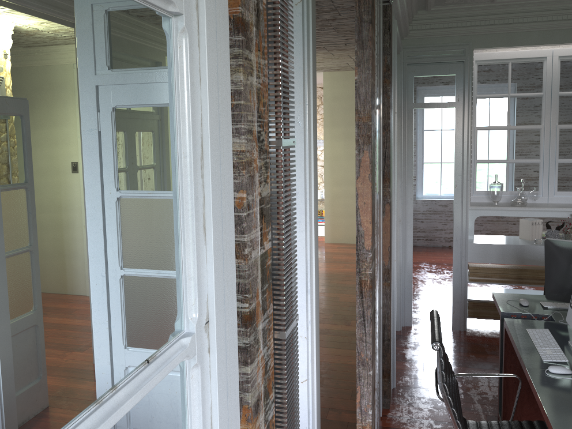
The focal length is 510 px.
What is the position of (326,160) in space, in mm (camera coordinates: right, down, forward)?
(701, -944, 8884)

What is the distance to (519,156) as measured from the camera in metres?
4.95

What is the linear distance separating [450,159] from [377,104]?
6081 millimetres

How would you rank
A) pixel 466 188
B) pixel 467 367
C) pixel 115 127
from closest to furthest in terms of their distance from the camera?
1. pixel 115 127
2. pixel 467 367
3. pixel 466 188

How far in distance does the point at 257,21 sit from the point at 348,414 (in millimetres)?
3179

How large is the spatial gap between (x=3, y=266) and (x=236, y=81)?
525mm

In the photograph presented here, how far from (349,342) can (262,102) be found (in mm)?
4086

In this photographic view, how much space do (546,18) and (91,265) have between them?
15.9ft

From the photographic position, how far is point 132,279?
61cm

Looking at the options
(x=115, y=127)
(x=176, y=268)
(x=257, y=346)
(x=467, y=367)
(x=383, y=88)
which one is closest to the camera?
(x=115, y=127)

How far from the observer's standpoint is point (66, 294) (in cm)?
50

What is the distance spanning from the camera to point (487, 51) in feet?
16.0

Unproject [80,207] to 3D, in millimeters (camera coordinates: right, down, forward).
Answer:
(-207, -7, 515)

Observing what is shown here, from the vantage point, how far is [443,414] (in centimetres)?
354

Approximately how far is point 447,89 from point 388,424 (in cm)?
299

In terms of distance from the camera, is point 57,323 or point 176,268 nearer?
point 57,323

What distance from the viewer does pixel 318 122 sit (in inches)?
427

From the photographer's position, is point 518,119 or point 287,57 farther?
point 518,119

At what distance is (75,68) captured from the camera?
1.64 ft

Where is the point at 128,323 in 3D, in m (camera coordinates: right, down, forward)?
(-0.18, 0.13, 0.61)

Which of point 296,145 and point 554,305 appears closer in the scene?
point 296,145

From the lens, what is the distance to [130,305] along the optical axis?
61cm

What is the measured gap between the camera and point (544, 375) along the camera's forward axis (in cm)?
249
